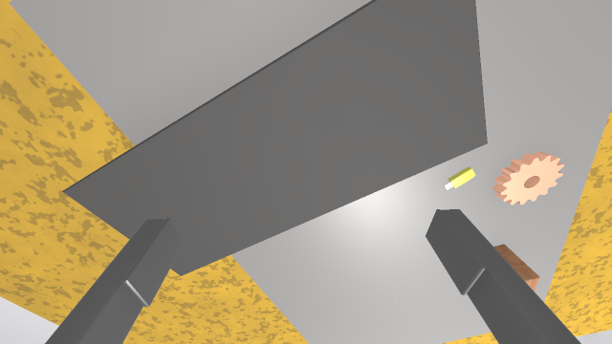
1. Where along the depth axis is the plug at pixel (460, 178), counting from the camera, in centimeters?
That's 21.5 centimeters.
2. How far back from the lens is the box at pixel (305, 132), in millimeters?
123 millimeters from the camera.
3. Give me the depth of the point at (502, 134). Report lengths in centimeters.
About 19.9 centimeters.
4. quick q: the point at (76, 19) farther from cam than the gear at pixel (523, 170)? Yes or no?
No
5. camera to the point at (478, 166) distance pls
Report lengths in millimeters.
The camera is 216 millimeters from the point at (478, 166).
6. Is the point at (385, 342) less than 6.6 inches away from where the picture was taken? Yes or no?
No
